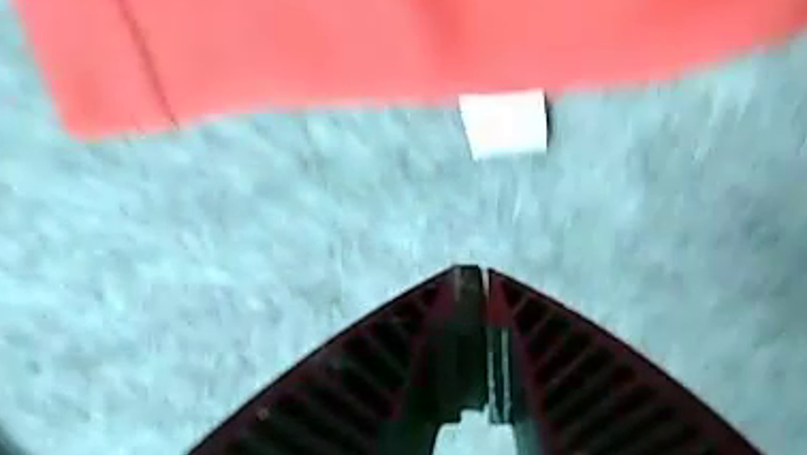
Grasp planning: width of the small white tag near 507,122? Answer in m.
0.016 metres
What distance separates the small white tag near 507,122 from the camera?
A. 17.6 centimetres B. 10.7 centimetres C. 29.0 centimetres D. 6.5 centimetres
A. 17.6 centimetres
